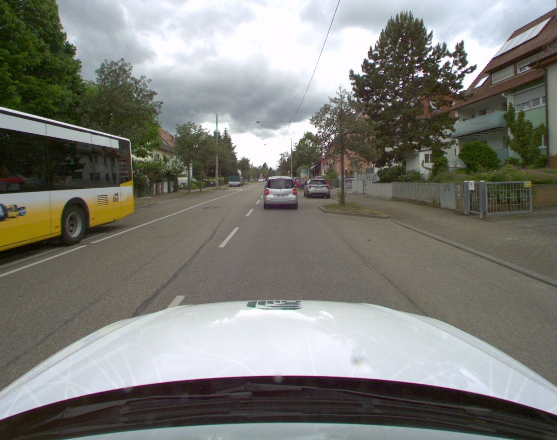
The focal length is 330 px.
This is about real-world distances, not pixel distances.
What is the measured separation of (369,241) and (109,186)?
722 centimetres

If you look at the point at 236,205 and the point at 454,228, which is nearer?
the point at 454,228

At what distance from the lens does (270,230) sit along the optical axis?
31.7ft

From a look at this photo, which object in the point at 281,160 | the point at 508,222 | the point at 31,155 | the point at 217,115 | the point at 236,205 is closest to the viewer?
the point at 31,155

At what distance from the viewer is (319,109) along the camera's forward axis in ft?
51.7

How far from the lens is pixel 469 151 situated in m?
19.6

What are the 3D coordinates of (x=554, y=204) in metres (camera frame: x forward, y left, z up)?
(13.10, -10.59, 0.64)

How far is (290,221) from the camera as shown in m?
11.9

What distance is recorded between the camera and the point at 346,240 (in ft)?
27.3

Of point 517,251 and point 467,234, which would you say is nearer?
point 517,251

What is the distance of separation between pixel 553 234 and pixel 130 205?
457 inches

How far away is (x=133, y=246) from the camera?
7820mm

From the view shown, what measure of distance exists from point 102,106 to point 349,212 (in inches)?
485

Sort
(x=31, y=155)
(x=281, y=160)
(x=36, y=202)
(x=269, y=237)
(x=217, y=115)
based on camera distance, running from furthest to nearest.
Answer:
(x=281, y=160)
(x=217, y=115)
(x=31, y=155)
(x=269, y=237)
(x=36, y=202)

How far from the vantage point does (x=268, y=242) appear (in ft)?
26.1

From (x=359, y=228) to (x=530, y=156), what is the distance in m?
16.4

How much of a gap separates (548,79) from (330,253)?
69.7 feet

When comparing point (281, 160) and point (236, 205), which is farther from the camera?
point (281, 160)

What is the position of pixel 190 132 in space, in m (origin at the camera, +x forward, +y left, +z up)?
(30.11, 8.28, 8.09)

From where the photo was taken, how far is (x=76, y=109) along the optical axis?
14.4 m

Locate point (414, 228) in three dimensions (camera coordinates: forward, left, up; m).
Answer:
(10.13, -4.03, -0.22)

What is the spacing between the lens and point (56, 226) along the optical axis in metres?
7.16

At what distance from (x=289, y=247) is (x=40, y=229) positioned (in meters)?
5.12
